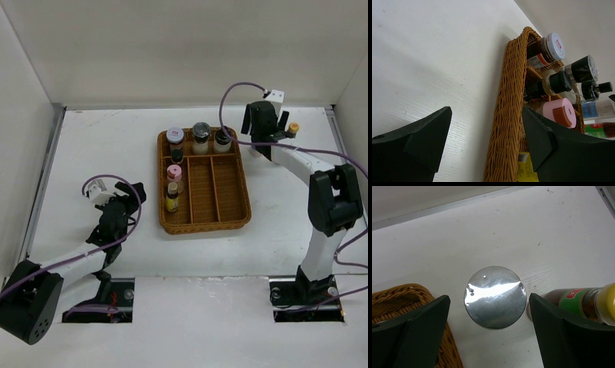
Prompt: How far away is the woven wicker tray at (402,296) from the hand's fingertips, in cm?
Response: About 15.7 cm.

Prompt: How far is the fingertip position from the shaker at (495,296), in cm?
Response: Roughly 1.6 cm.

